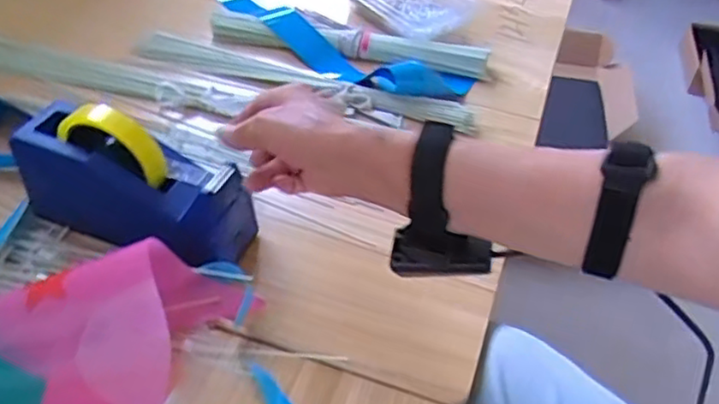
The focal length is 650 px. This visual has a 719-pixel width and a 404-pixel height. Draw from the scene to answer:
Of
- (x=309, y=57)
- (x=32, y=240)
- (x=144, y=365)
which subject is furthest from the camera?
(x=309, y=57)

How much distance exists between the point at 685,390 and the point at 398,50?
0.501 m

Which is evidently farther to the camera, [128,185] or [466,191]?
[128,185]

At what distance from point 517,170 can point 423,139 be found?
0.220 feet

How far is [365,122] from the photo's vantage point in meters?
0.745

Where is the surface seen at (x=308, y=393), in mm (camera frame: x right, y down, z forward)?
(-40, 150, 521)

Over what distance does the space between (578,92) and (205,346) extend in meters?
1.148

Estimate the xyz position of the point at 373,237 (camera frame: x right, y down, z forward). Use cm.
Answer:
(1.4, 3.4, 62.2)

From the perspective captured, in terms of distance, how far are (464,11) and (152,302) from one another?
58.0cm

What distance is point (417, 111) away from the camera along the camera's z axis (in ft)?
2.439

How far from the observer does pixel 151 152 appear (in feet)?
1.775

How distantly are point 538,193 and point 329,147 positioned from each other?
14.1 centimetres

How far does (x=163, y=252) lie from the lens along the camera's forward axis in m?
0.536

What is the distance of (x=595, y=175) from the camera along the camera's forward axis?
35.5 cm

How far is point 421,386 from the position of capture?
519mm

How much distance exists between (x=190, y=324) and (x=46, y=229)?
0.179 meters

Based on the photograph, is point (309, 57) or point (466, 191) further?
point (309, 57)

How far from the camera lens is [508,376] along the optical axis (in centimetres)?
52.3

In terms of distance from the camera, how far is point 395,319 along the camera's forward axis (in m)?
0.559

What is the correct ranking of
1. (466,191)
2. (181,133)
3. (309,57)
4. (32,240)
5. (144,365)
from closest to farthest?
1. (466,191)
2. (144,365)
3. (32,240)
4. (181,133)
5. (309,57)

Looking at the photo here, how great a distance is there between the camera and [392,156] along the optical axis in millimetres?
429

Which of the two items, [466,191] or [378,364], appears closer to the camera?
[466,191]

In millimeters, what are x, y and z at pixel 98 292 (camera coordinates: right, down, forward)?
(-194, 67, 497)
